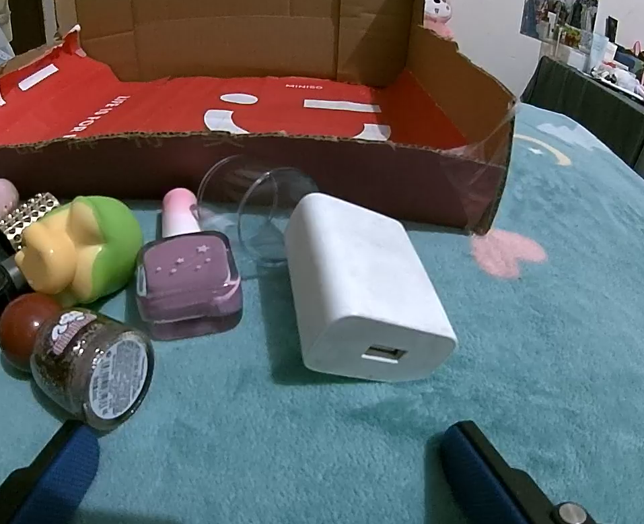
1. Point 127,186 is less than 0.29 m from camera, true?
Yes.
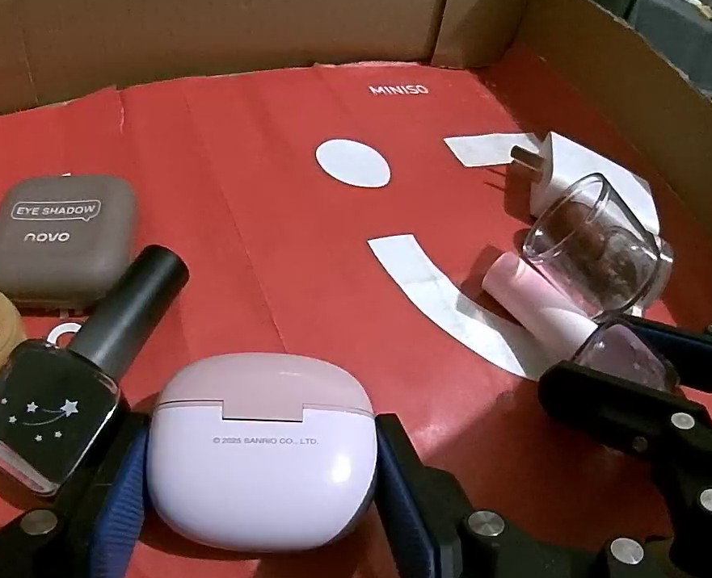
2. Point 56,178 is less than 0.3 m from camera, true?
Yes.
